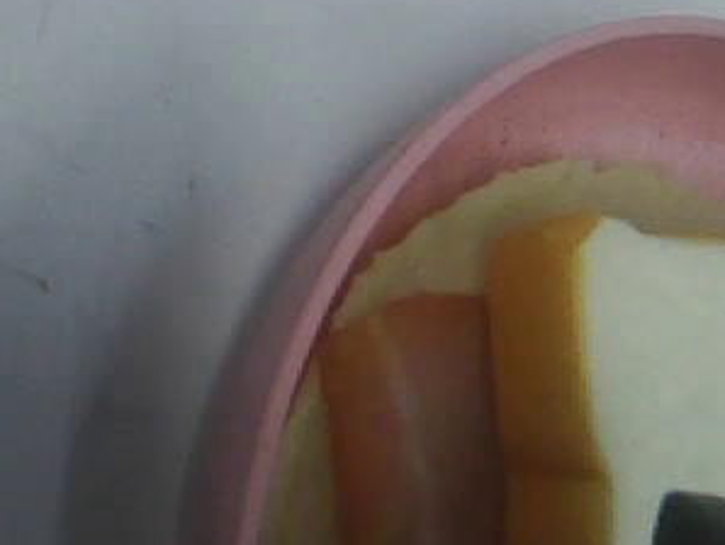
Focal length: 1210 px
Of the point at (718, 195) and the point at (349, 480), which one is farther from the camera?
Answer: The point at (718, 195).
Say the depth of the point at (1, 400).
Answer: 175 mm.
How far does the camera sit from the point at (18, 254)?
Answer: 178 mm.
The point at (358, 149) — depth?
Answer: 216 mm.
Range to the point at (237, 40)?
Answer: 204 mm.
The point at (507, 534) is how far from the camera?
Answer: 181 mm.
